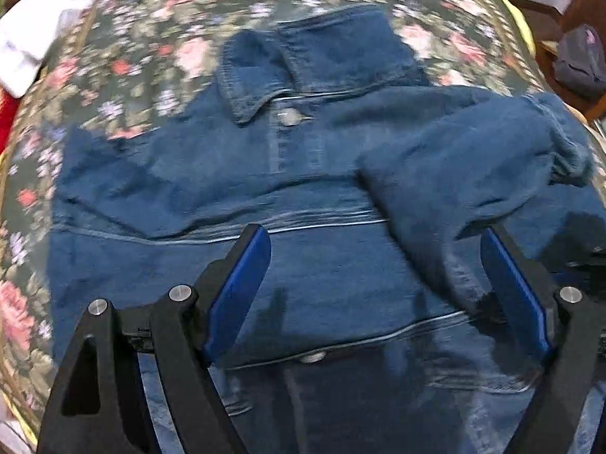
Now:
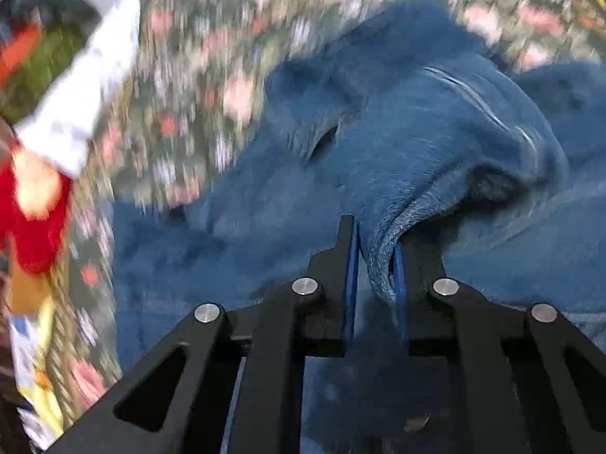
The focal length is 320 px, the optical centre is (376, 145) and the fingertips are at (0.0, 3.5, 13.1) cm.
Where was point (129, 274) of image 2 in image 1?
[70, 197]
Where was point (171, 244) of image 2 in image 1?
[114, 173]
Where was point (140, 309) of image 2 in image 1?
[75, 232]
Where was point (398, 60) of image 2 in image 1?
[342, 54]
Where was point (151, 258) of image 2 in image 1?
[94, 183]
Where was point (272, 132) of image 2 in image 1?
[219, 91]
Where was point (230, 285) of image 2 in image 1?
[162, 222]
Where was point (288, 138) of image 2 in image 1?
[233, 99]
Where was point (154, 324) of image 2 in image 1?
[87, 248]
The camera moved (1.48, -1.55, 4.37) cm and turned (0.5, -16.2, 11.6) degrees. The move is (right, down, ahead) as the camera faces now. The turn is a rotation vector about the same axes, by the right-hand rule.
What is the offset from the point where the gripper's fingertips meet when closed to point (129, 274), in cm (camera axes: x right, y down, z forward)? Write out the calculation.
Same point in image 1: (70, 197)
Lens distortion: too large to triangulate
Depth by eye ≈ 17.5 cm
Right of the camera ≈ -18.9 cm
Down from the camera ≈ 9.9 cm
From the fingertips = (right, down, depth) - fingertips = (-18.9, 9.9, 17.5) - (0.0, 3.5, 13.1) = (-18.9, 6.4, 4.4) cm
Between the fingers? no
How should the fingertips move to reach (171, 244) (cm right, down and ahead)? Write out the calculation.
Same point in image 1: (114, 173)
Lens distortion: too large to triangulate
Depth by eye ≈ 19.9 cm
Right of the camera ≈ -15.6 cm
Down from the camera ≈ 7.6 cm
From the fingertips = (right, down, depth) - fingertips = (-15.6, 7.6, 19.9) - (0.0, 3.5, 13.1) = (-15.6, 4.1, 6.8) cm
Between the fingers? no
